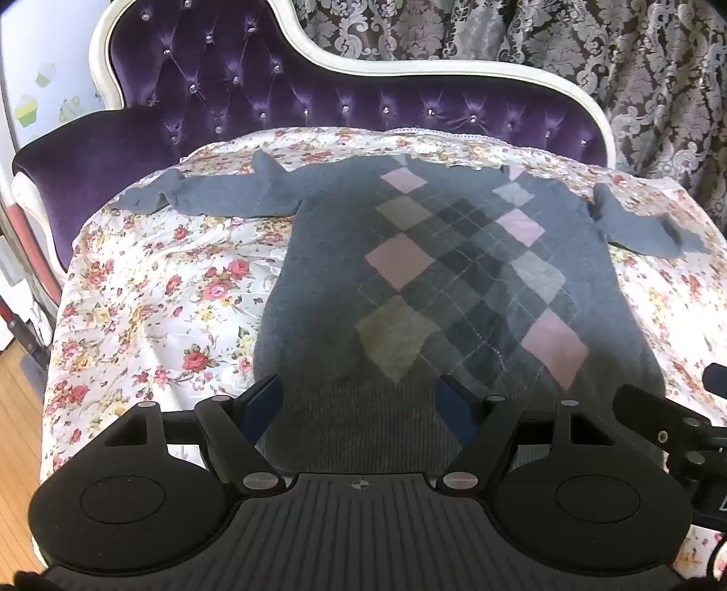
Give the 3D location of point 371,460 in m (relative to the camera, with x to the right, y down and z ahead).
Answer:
(0.006, 0.088, 0.177)

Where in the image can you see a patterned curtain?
(590, 46)

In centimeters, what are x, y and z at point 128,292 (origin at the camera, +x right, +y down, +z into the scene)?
(-27.0, -1.3, 32.9)

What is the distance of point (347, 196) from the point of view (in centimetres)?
40.0

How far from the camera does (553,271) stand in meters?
0.297

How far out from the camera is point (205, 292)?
278 millimetres

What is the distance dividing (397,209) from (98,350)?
36.3 cm

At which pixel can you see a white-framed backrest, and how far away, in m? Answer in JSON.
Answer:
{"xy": [272, 91], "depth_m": 0.621}

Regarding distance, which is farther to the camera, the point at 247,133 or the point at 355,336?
the point at 247,133

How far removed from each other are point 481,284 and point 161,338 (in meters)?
0.272

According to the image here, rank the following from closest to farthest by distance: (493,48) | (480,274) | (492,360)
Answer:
(492,360) < (480,274) < (493,48)

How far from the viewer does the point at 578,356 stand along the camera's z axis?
218mm

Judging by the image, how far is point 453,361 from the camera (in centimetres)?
21.6

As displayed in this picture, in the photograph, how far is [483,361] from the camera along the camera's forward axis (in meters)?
0.218

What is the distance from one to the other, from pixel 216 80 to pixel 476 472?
80.3cm

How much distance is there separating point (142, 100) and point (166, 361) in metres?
0.642

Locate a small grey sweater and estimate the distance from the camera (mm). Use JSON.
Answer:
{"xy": [454, 272], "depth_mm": 291}

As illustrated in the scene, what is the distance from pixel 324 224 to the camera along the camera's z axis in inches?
13.86

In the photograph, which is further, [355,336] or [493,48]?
[493,48]

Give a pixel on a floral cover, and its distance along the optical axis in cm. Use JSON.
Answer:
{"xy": [159, 296], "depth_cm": 30.3}

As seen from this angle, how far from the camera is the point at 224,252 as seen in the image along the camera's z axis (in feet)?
1.027
